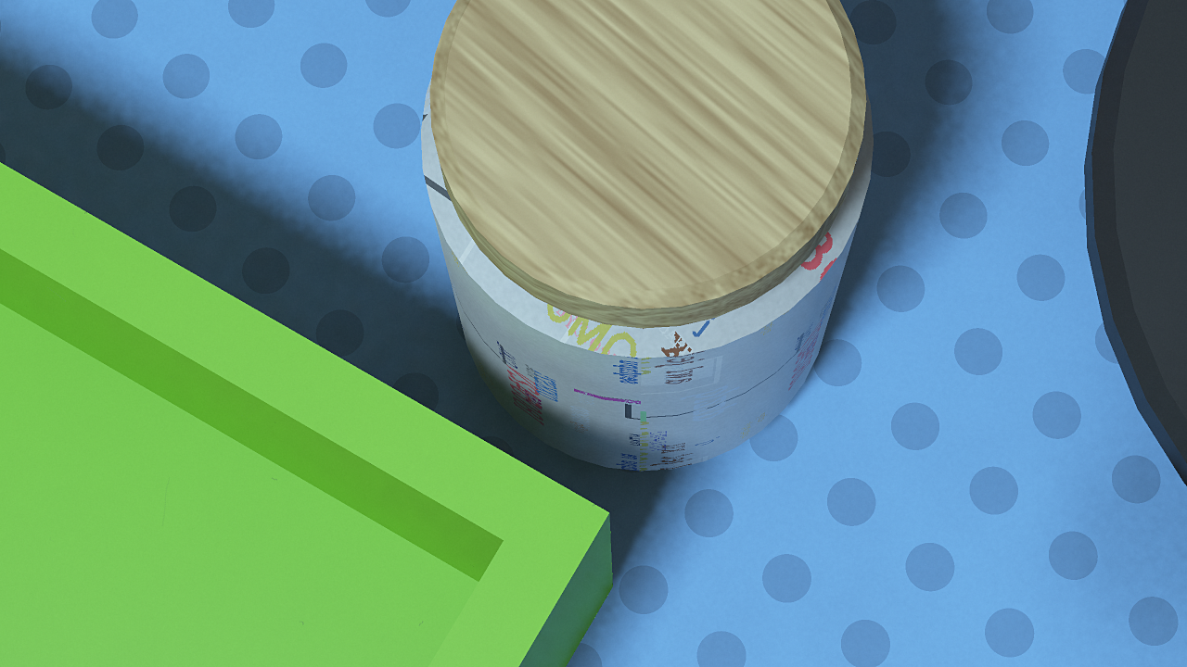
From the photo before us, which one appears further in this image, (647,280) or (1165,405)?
(1165,405)

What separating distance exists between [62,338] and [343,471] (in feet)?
0.237

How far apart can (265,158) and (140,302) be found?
86mm

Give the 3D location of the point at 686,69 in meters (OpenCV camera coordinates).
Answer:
(0.012, -0.033, 0.362)

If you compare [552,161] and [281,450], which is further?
[281,450]

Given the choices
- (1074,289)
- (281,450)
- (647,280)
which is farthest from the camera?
(1074,289)

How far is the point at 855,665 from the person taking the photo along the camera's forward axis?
457 mm

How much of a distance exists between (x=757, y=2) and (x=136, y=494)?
5.95 inches

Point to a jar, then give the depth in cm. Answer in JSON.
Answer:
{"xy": [645, 210], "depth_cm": 35.9}

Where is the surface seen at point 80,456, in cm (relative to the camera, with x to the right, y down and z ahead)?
(-8.3, 2.0, 46.3)

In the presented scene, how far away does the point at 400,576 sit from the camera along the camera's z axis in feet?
1.503

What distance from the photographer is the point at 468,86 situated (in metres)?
0.362

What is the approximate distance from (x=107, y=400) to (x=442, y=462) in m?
0.096

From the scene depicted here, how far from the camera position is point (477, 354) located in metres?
0.442

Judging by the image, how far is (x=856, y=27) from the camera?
480 millimetres

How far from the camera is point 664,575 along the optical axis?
46.1cm

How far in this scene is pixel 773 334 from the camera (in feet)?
1.266

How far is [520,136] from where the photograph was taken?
1.184 feet
